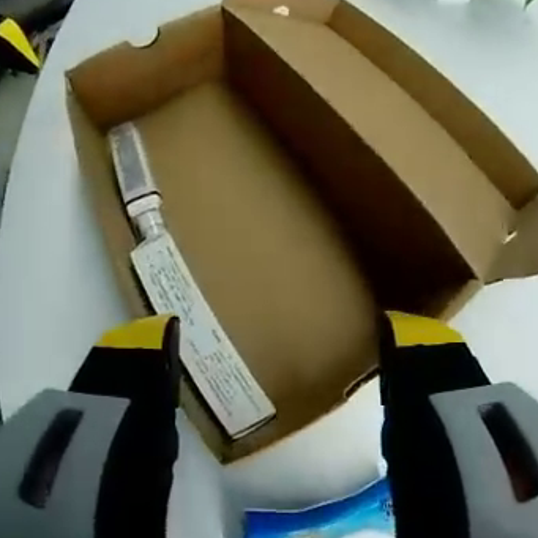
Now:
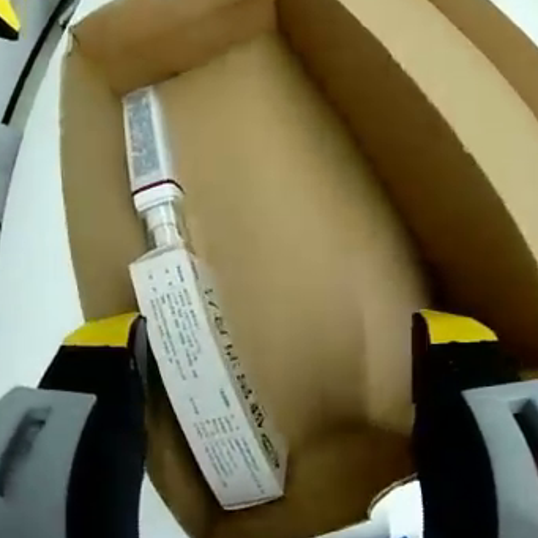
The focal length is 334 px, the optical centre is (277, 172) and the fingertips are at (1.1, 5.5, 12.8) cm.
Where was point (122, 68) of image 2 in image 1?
[106, 107]
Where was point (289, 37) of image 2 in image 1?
[237, 79]
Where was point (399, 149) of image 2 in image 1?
[328, 159]
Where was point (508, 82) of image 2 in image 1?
[416, 101]
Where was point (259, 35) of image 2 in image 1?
[213, 79]
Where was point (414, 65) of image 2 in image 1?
[331, 96]
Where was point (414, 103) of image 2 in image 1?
[337, 126]
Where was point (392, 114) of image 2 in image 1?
[320, 133]
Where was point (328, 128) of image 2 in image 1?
[273, 150]
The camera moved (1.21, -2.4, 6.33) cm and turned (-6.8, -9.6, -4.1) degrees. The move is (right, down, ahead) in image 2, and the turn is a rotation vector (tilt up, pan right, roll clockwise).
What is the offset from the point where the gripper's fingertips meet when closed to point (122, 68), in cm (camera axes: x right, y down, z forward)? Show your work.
Match in image 1: (106, 107)
Lens distortion: too large to triangulate
Depth ≈ 22.2 cm
Right of the camera ≈ -11.6 cm
Down from the camera ≈ -7.8 cm
Offset = (right, down, depth) - fingertips = (-11.6, -7.8, 22.2) - (1.1, 5.5, 12.8) = (-12.7, -13.3, 9.4) cm
Between the fingers? no
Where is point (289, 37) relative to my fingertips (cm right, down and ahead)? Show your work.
Match in image 1: (237, 79)
Lens distortion: too large to triangulate
Depth ≈ 24.6 cm
Right of the camera ≈ 0.9 cm
Down from the camera ≈ -10.6 cm
Offset = (right, down, depth) - fingertips = (0.9, -10.6, 24.6) - (1.1, 5.5, 12.8) = (-0.2, -16.1, 11.8) cm
Between the fingers? no
